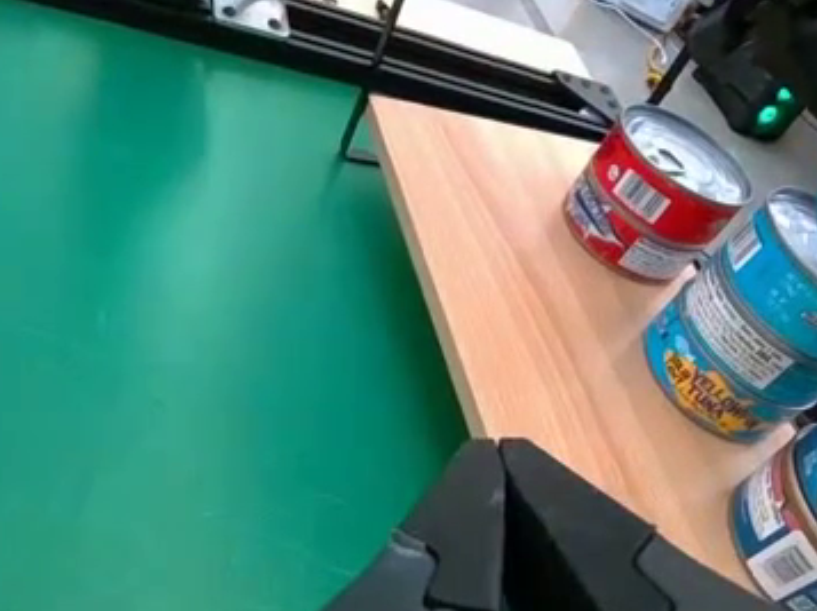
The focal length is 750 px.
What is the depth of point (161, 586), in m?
0.261
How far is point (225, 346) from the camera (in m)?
0.338
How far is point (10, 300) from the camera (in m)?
0.310
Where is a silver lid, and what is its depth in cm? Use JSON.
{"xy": [669, 143], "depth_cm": 40.4}
